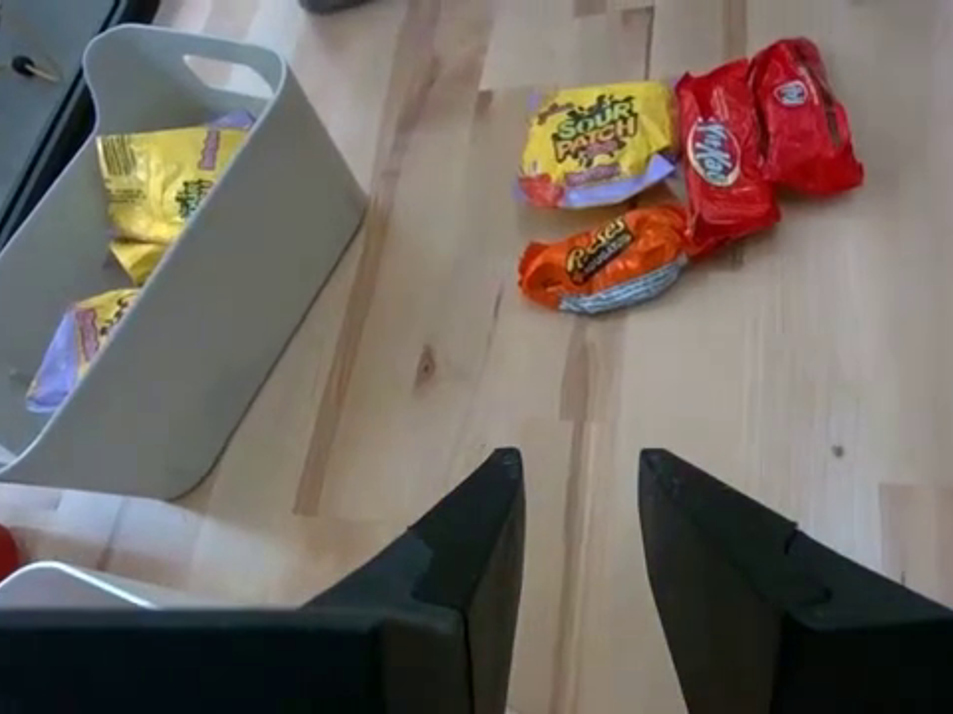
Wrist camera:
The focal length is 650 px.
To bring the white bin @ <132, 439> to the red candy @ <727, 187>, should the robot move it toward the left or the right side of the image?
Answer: right
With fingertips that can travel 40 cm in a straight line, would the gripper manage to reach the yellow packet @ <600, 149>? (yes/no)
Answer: Yes
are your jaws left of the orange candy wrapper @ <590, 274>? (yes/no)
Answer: Yes
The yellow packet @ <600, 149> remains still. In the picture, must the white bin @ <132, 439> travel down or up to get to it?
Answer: up
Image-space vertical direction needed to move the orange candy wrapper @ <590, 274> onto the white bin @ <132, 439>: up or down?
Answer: down
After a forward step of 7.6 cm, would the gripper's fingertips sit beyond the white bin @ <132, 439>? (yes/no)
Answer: No
